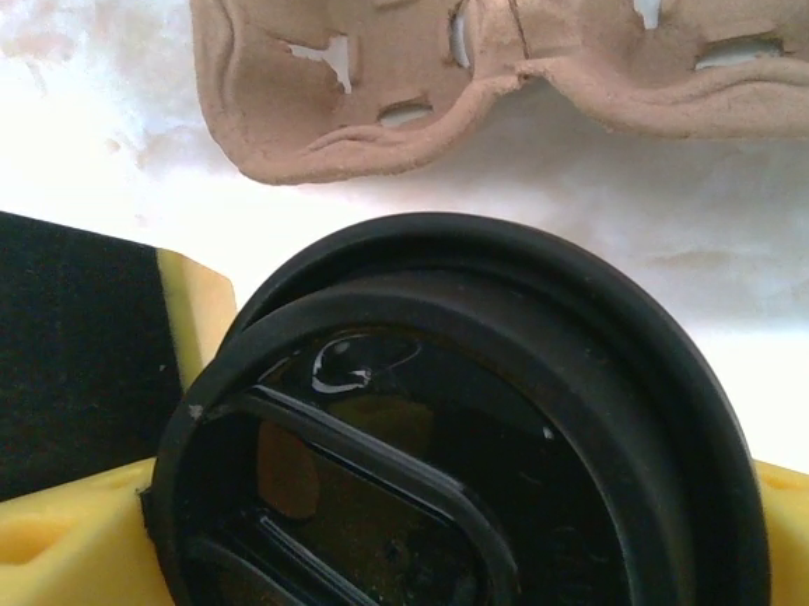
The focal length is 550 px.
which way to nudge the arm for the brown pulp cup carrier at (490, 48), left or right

Right

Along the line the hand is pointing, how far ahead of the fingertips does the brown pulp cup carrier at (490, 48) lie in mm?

Approx. 90 mm

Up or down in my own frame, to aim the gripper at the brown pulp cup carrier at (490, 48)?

Up

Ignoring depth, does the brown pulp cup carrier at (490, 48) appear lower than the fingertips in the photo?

No

